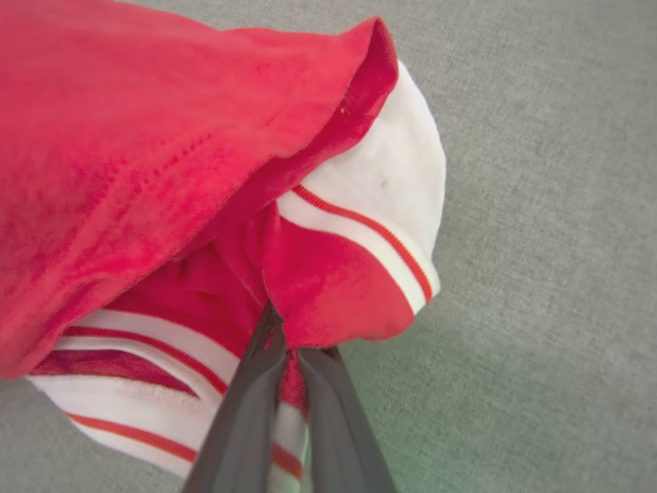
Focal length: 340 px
Tell me the distance between the camera and the spot at pixel (x=615, y=77).
Answer: ~0.170 m
How far into the scene is the spot at pixel (x=477, y=314), counting from the camera?
Answer: ~0.133 m
Can you tell how much farther the camera is from the spot at pixel (x=586, y=168) than from the spot at pixel (x=441, y=424)?
Answer: ~0.030 m
How far off is the spot at pixel (x=510, y=20) from whoever took this picture?
Answer: ~0.186 m
